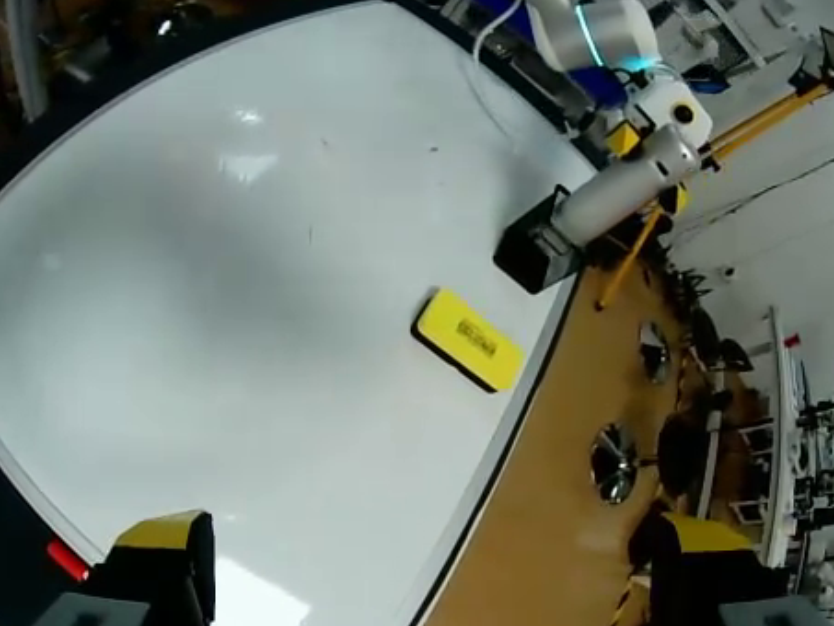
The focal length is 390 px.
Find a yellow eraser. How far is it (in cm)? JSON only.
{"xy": [446, 326], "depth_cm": 35.5}
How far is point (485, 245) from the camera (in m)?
0.441
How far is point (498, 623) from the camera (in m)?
1.130
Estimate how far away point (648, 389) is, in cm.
189.8
